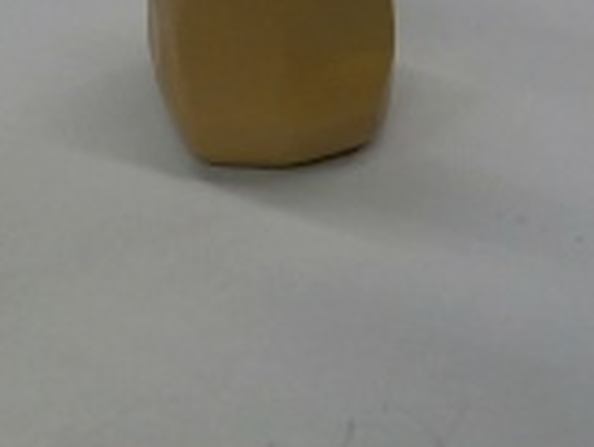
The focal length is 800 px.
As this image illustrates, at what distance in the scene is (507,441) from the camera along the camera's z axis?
0.16m

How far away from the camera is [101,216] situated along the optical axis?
0.699ft

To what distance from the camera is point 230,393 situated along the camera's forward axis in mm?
171

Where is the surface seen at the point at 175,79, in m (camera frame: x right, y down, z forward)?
(-0.033, -0.038, 0.216)

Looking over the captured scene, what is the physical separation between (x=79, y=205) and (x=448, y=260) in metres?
0.10

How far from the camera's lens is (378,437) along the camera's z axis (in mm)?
163

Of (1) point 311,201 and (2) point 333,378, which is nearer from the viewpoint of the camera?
(2) point 333,378

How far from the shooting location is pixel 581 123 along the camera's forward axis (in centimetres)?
24.4

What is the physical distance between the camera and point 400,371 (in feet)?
0.58

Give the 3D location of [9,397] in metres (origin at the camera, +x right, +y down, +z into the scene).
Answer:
(-0.063, 0.038, 0.169)

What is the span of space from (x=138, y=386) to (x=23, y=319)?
36mm

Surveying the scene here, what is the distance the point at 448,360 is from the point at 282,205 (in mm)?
64

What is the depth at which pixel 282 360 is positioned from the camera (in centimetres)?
17.8

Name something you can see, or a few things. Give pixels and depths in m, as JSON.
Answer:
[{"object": "pouch", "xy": [267, 5], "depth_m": 0.197}]

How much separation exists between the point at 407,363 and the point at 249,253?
0.05 meters

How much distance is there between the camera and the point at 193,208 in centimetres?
21.6

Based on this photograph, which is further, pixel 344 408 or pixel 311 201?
pixel 311 201

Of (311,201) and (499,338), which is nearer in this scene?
(499,338)
